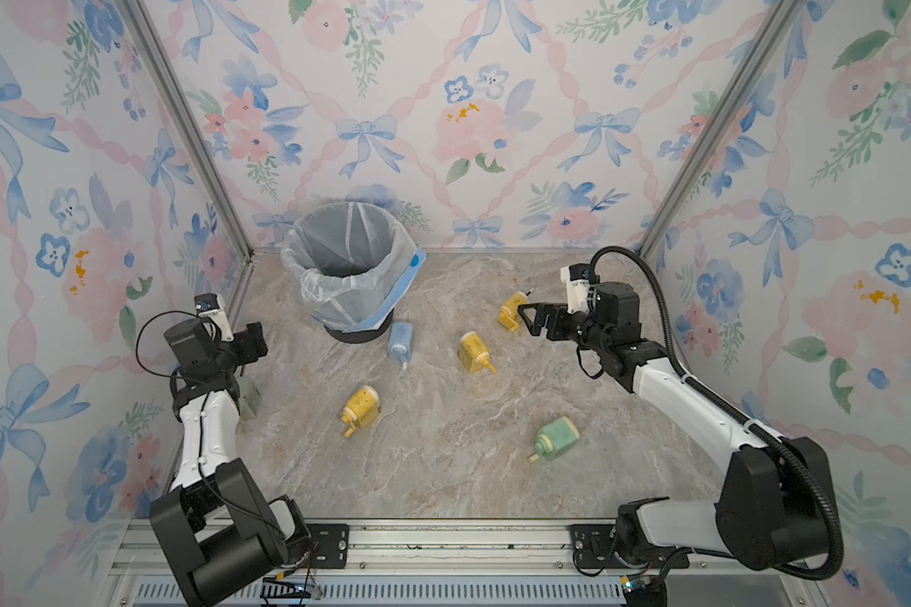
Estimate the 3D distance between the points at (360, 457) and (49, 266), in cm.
61.5
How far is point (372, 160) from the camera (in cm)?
104.3
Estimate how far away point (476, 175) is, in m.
1.074
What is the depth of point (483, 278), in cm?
117.3
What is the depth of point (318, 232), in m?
0.929
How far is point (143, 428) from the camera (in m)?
0.811
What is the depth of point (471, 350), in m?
0.935
